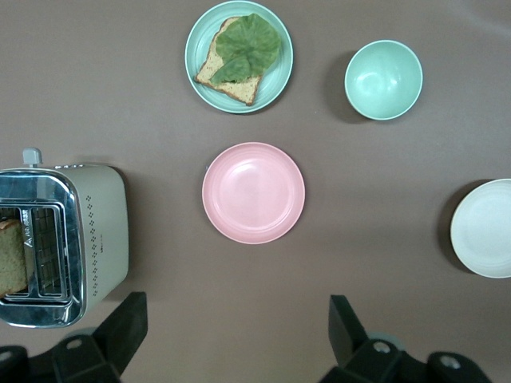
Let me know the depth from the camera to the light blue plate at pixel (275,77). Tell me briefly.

23.0 in, roughly.

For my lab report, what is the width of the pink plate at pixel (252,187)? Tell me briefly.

Probably around 8.0 in.

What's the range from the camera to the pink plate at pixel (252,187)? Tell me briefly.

Approximately 24.5 in.

